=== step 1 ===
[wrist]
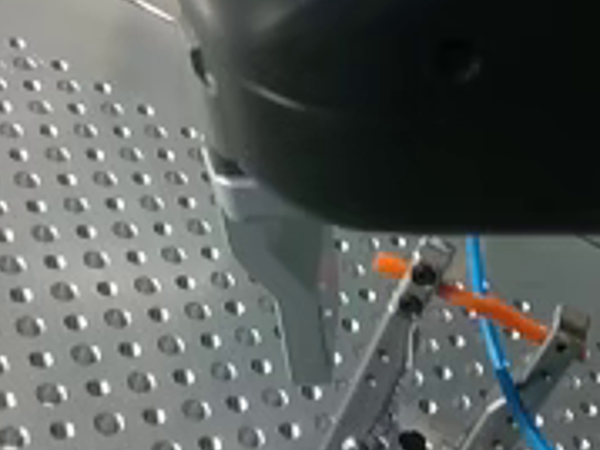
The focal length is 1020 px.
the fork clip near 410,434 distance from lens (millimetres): 196
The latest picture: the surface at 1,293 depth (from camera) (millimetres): 356
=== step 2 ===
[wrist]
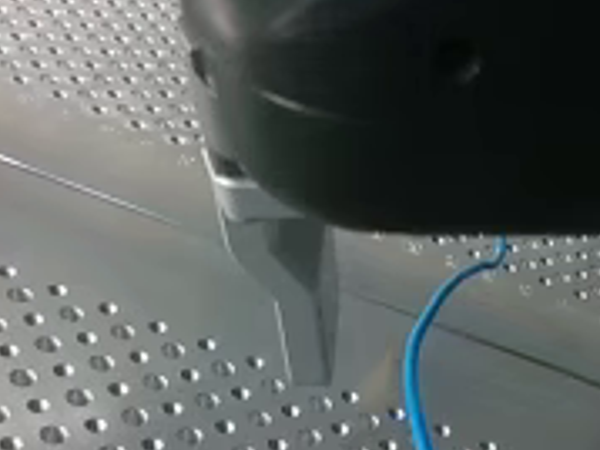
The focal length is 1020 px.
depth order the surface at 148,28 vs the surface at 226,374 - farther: surface at 148,28
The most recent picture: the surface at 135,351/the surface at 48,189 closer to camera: surface at 135,351
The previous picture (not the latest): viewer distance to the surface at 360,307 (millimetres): 397
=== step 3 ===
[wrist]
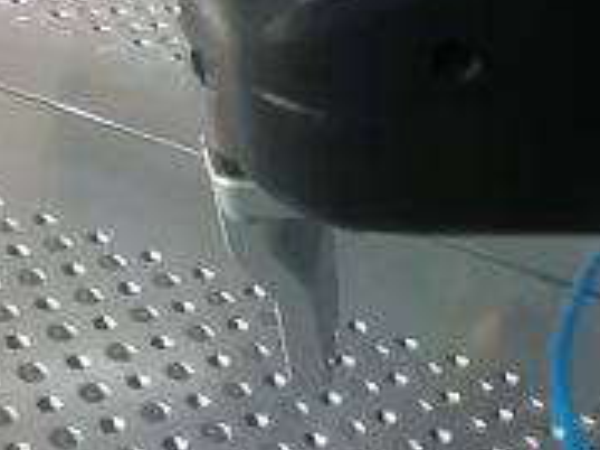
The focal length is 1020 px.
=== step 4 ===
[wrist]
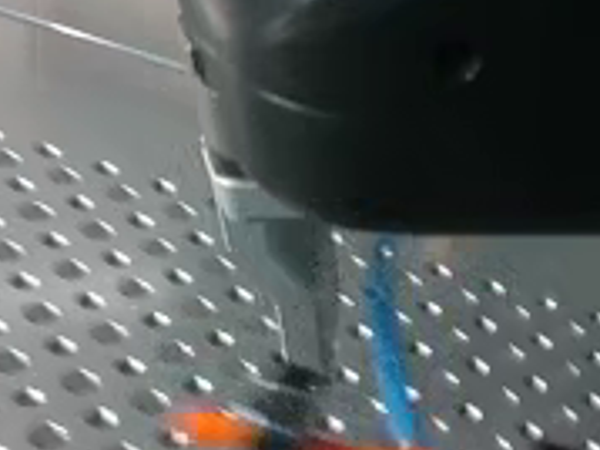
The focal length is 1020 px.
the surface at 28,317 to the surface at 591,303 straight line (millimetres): 187
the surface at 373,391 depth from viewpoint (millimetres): 307
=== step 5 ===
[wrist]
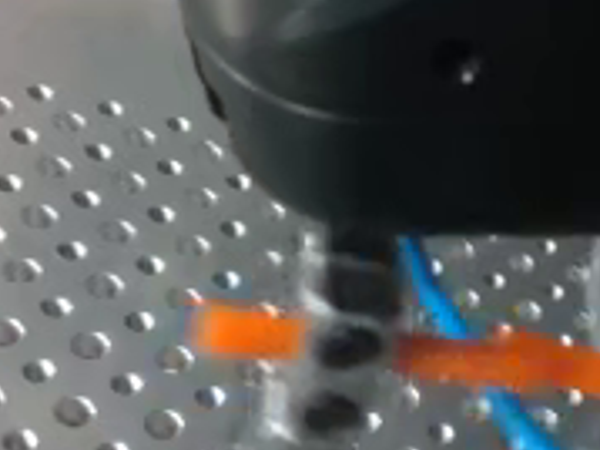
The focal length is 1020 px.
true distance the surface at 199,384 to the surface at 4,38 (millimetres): 139
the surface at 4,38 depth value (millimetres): 334
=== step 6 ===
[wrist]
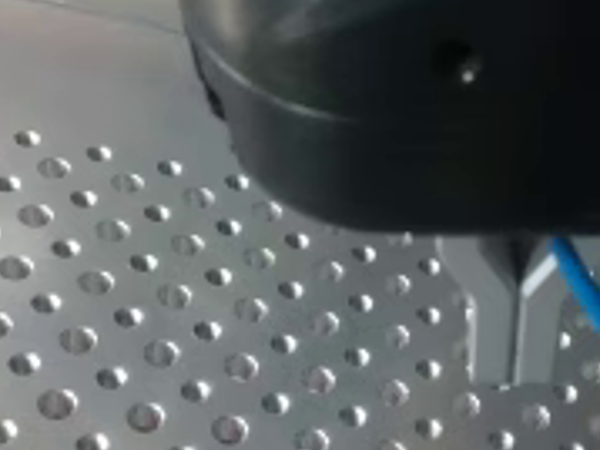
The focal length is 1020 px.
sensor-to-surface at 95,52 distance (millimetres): 347
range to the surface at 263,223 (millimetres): 303
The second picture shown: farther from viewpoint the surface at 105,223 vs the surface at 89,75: surface at 89,75
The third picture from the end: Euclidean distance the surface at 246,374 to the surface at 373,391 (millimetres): 39
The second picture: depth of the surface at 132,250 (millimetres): 444
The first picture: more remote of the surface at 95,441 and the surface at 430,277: surface at 95,441
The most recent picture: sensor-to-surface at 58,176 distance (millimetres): 306
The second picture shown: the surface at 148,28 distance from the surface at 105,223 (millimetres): 203
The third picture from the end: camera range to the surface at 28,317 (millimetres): 310
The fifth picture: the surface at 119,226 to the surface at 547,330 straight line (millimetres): 126
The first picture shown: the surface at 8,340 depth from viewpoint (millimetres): 342
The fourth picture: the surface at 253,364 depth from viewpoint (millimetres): 308
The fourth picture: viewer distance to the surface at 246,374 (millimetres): 308
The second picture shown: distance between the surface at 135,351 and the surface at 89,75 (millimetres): 210
